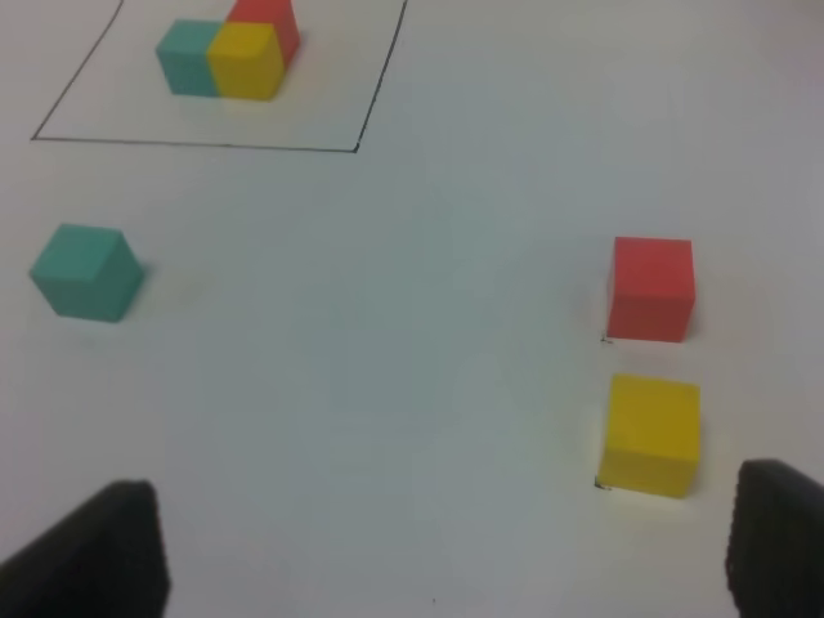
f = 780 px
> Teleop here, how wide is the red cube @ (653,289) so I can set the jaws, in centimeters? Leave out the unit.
4.1
